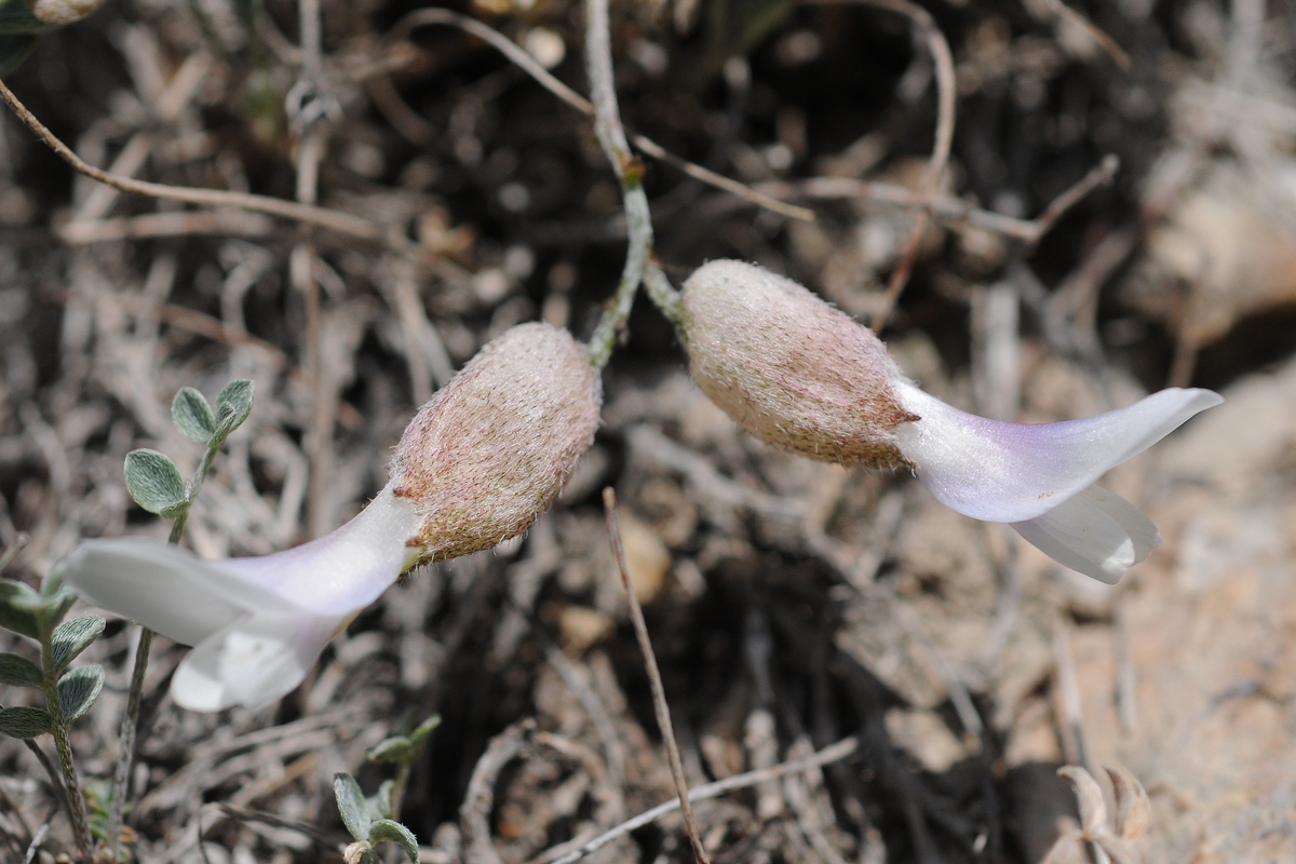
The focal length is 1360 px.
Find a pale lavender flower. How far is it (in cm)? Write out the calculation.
Position in the image: (397, 530)
Edge pixels: (176, 638), (596, 387)
Size in the image = √((596 - 176)² + (638 - 387)²) = 489 px
Physical size ≈ 2.0 cm
Depth = focal length · physical size / size in the image = 1360 · 2.0 / 489 = 5.6 cm
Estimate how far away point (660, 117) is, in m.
0.09
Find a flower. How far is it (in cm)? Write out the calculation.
Position in the image: (913, 428)
Edge pixels: (683, 319), (1158, 532)
Size in the image = √((1158 - 683)² + (532 - 319)²) = 521 px
Physical size ≈ 2.3 cm
Depth = focal length · physical size / size in the image = 1360 · 2.3 / 521 = 6.0 cm
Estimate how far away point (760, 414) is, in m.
0.06
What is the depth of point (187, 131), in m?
0.09
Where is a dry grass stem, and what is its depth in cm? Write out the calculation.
Position in the image: (582, 103)
Edge pixels: (410, 13), (811, 219)
Size in the image = √((811 - 410)² + (219 - 13)²) = 451 px
Physical size ≈ 2.4 cm
Depth = focal length · physical size / size in the image = 1360 · 2.4 / 451 = 7.2 cm
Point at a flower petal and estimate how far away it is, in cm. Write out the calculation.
Position in the image: (1029, 450)
Edge pixels: (905, 456), (1220, 400)
Size in the image = √((1220 - 905)² + (456 - 400)²) = 320 px
Physical size ≈ 1.3 cm
Depth = focal length · physical size / size in the image = 1360 · 1.3 / 320 = 5.5 cm
